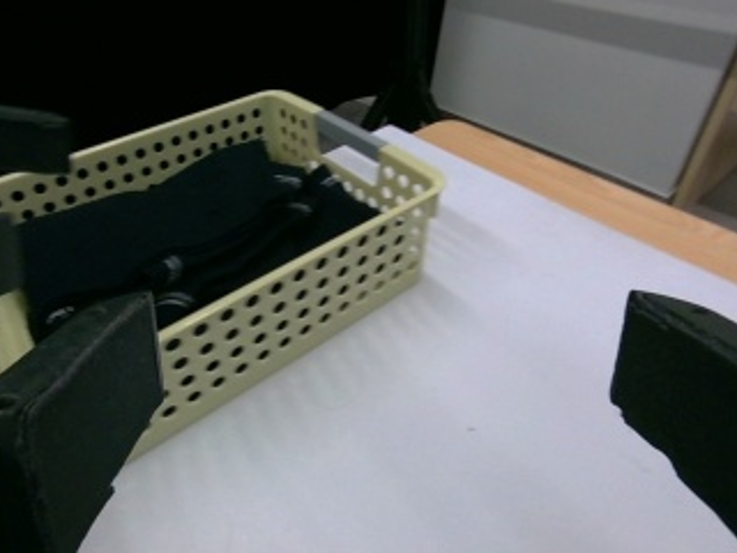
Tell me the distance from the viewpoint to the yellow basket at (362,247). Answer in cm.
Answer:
~29.5 cm
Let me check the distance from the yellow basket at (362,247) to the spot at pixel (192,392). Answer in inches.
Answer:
~4.9 in
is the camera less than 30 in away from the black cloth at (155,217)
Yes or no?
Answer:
yes
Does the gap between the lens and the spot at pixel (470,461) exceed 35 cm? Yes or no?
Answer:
no
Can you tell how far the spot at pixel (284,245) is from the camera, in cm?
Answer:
~35.2 cm
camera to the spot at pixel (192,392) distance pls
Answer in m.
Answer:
~0.265 m
